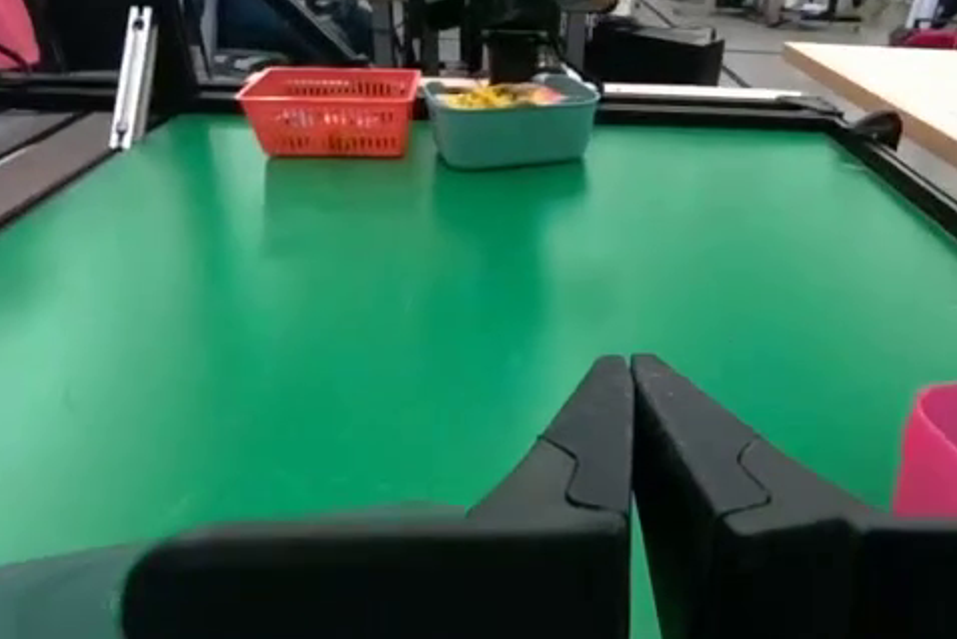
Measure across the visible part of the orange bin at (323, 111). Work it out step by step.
True size ≈ 15.7 cm
Edge pixels: (245, 110), (411, 113)
Apparent size = √((411 - 245)² + (113 - 110)²) = 166 px
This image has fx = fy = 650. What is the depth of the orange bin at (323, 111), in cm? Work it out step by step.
Distance = focal length × true size / apparent size = 650 × 15.7 / 166 = 61.5 cm
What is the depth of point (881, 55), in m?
1.110
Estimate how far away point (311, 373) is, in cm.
32.9
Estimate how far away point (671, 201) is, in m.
0.572
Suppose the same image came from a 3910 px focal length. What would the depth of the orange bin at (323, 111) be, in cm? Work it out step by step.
Distance = focal length × true size / apparent size = 3910 × 15.7 / 166 = 369.8 cm
